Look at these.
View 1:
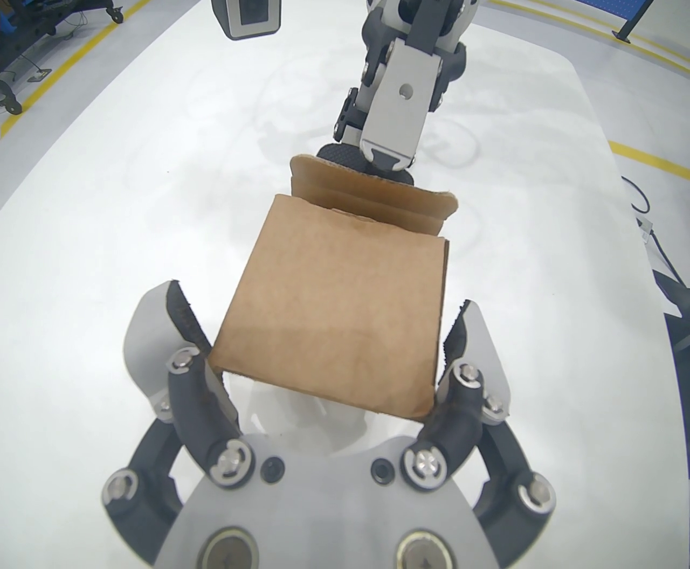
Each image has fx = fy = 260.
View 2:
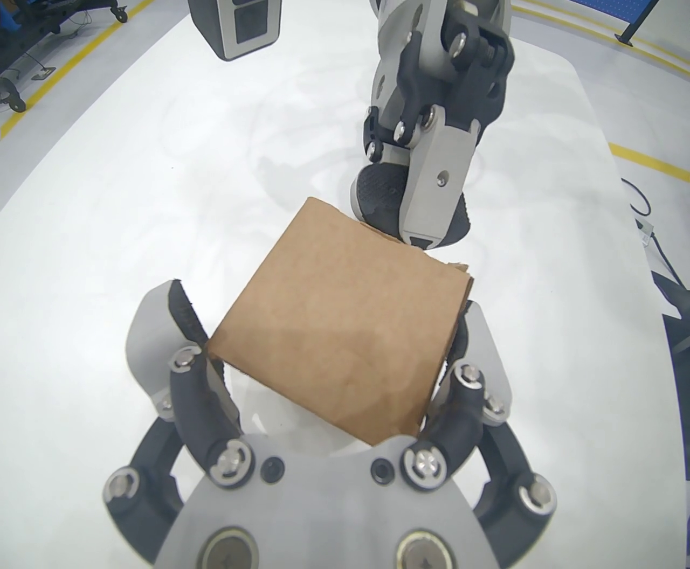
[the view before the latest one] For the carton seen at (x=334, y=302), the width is 9 cm.
